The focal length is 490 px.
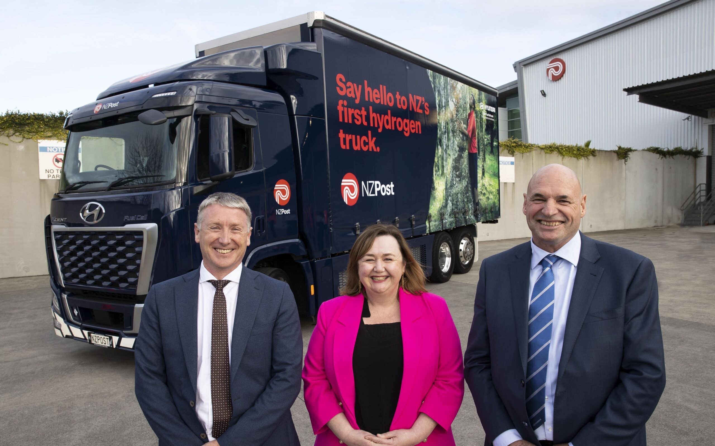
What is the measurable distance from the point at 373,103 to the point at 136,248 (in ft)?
12.3

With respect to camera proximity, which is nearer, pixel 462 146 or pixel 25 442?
pixel 25 442

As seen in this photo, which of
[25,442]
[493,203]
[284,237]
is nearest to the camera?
[25,442]

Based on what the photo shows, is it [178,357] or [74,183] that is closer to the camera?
[178,357]

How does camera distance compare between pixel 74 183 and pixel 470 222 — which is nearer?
pixel 74 183

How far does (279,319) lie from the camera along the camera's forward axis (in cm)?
212

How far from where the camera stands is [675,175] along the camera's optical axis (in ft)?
79.4

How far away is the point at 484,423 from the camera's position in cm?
209

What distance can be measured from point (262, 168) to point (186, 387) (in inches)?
135

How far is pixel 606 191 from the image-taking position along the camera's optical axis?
71.1ft

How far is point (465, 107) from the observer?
364 inches

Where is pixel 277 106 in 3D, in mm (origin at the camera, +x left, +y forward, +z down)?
(888, 5445, -1295)

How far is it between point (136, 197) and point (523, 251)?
3603mm

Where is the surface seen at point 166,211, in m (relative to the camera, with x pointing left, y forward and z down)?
(1.70, 4.37, -0.10)

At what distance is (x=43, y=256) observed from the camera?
11.0 m

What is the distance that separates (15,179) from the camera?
10.5 m

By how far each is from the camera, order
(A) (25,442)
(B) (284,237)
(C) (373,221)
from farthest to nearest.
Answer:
1. (C) (373,221)
2. (B) (284,237)
3. (A) (25,442)

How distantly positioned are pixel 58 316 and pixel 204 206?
3.88 meters

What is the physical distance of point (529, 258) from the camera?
2080mm

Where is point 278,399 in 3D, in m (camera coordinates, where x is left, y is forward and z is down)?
(0.33, 2.04, 0.73)

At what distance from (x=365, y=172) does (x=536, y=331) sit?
15.7ft

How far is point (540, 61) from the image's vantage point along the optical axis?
28.9m

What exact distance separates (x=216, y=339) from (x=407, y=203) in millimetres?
5656
